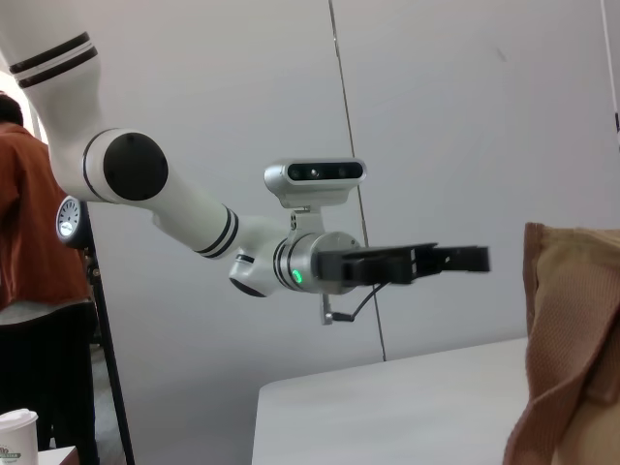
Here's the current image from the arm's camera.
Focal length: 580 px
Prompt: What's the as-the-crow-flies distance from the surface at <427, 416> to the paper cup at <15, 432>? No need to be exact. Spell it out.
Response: eighty-six centimetres

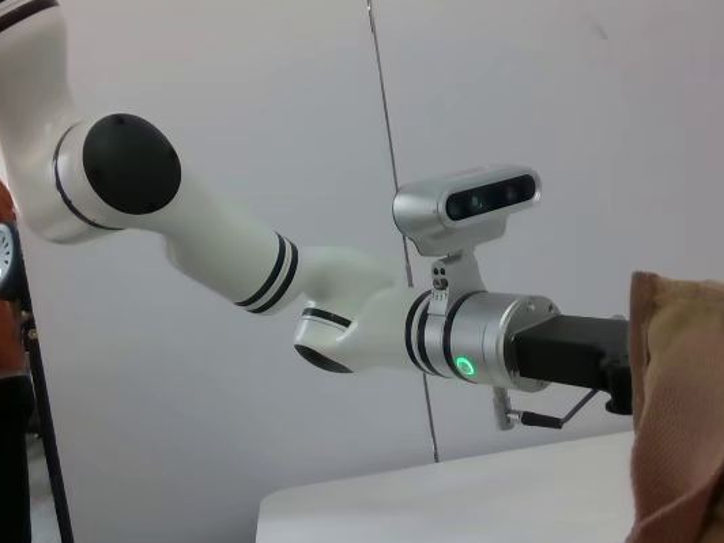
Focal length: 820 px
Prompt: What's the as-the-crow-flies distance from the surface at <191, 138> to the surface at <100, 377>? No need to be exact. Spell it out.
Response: twenty-seven centimetres

